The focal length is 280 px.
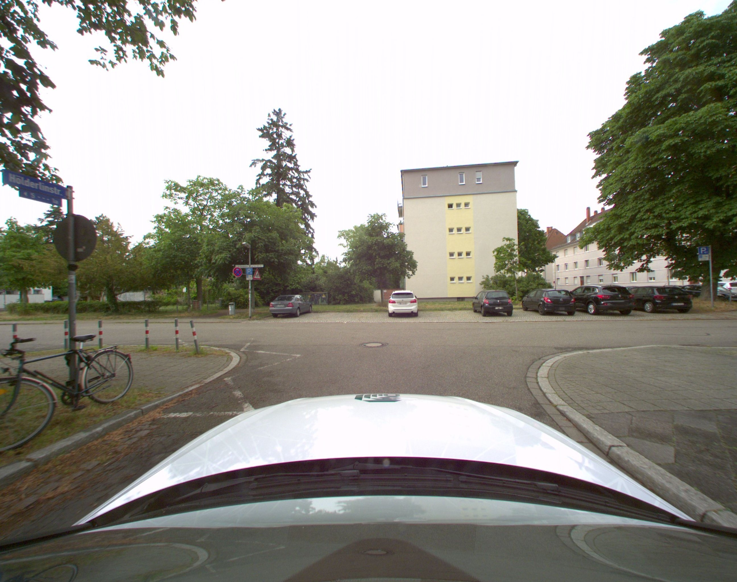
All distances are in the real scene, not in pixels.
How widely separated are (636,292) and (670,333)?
24.6ft

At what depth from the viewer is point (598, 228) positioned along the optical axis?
1895 centimetres

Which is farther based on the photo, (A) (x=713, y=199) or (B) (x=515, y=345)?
(A) (x=713, y=199)

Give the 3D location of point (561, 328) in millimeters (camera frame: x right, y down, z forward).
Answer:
(6491, 1345, 9518)

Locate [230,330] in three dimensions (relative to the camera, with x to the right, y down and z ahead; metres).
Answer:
(-5.70, 1.64, 10.97)

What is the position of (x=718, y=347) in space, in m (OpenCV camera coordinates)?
(7.52, 1.25, 6.02)

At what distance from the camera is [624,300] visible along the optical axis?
14.1 metres

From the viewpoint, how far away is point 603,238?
19639 mm

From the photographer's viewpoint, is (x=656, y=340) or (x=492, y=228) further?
(x=492, y=228)

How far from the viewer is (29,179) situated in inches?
123

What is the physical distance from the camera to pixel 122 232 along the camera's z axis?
807 inches

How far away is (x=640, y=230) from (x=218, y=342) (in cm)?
2250

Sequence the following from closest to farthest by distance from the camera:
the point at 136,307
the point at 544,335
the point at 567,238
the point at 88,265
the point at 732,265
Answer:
the point at 544,335 → the point at 732,265 → the point at 88,265 → the point at 136,307 → the point at 567,238

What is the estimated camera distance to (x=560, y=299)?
14892 mm

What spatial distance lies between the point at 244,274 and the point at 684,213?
25.4 m

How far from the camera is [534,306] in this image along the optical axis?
54.7 ft

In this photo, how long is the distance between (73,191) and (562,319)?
54.4 ft

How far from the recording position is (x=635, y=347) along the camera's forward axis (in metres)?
6.22

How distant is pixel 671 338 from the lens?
24.6ft

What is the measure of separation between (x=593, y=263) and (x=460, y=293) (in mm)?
36827

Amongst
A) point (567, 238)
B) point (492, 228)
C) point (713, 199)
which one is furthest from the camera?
point (567, 238)

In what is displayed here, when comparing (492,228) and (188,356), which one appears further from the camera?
(492,228)

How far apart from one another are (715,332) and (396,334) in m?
9.38
